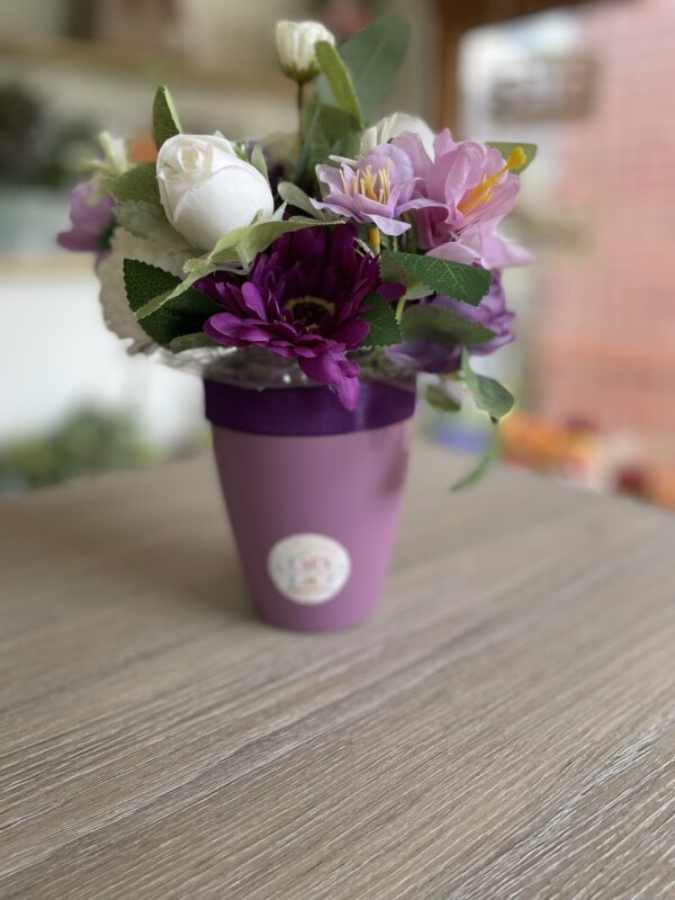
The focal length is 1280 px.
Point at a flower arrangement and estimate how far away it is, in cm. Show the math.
Pixel: (312, 239)
Endpoints: (62, 235), (528, 255)
Size in pixels = √((528 - 62)² + (255 - 235)²) = 466 px
Actual size ≈ 23.0 cm
Distance from the camera = focal length × actual size / size in pixels = 1280 × 23.0 / 466 = 63.2 cm
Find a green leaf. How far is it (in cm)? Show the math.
Pixel: (255, 239)
Endpoints: (206, 258), (326, 222)
Size in pixels = √((326 - 206)² + (258 - 222)²) = 125 px
Actual size ≈ 5.9 cm
Distance from the camera = focal length × actual size / size in pixels = 1280 × 5.9 / 125 = 60.4 cm
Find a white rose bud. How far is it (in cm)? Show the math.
Pixel: (209, 188)
Endpoints: (161, 149), (251, 222)
Size in pixels = √((251 - 161)² + (222 - 149)²) = 116 px
Actual size ≈ 5.3 cm
Distance from the camera = focal length × actual size / size in pixels = 1280 × 5.3 / 116 = 58.5 cm
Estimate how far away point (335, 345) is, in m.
0.604
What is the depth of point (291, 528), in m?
0.713
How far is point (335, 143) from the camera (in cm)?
67.7
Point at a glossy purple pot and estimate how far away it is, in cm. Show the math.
Pixel: (313, 496)
Endpoints: (304, 388), (324, 629)
Size in pixels = √((324 - 304)² + (629 - 388)²) = 242 px
Actual size ≈ 13.5 cm
Distance from the camera = focal length × actual size / size in pixels = 1280 × 13.5 / 242 = 71.4 cm
